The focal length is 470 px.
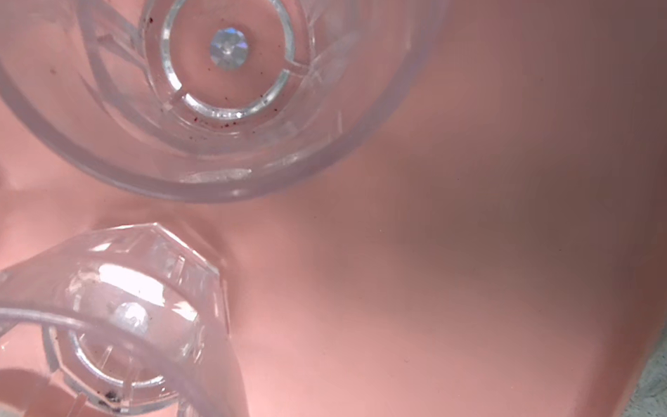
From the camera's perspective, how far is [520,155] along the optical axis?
0.187 metres

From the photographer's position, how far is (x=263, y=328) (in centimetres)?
17.4

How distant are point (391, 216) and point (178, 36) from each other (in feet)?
0.317

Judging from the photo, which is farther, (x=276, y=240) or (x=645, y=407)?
(x=645, y=407)

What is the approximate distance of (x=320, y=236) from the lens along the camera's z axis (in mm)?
175

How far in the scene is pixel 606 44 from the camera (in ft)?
0.619

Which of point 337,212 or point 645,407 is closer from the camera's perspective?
point 337,212

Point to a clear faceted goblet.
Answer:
(133, 326)

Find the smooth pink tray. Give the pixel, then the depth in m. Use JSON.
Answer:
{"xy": [578, 137], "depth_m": 0.190}

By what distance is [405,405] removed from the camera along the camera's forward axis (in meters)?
0.188

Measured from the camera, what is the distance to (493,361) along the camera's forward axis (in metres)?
0.193

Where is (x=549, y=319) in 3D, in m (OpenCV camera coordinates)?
(0.076, 0.037, 0.195)

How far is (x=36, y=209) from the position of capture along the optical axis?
0.151m

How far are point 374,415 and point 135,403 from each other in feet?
0.288

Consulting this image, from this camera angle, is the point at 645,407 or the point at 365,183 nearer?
the point at 365,183

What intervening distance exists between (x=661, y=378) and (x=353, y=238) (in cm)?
13.0

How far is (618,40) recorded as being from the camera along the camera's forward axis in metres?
0.189

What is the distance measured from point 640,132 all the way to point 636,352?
74 millimetres

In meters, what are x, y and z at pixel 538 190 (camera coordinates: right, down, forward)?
(0.071, -0.006, 0.189)
